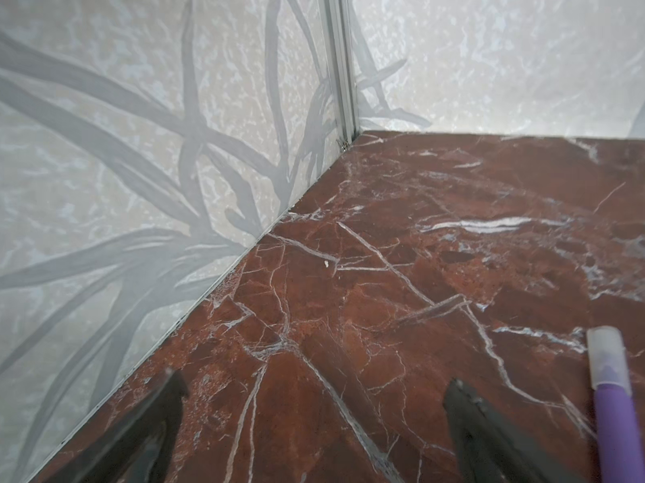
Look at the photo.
Still short of the frosted tubular cap after the jaws advance 100 mm straight ahead? Return JSON. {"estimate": false}
How far is the purple pen from the end of the gripper fingers? In mm, please. Return JSON. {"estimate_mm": 157}
Sideways adjustment for the frosted tubular cap? In mm, please. Return JSON. Use signs: + is right. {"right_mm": 177}
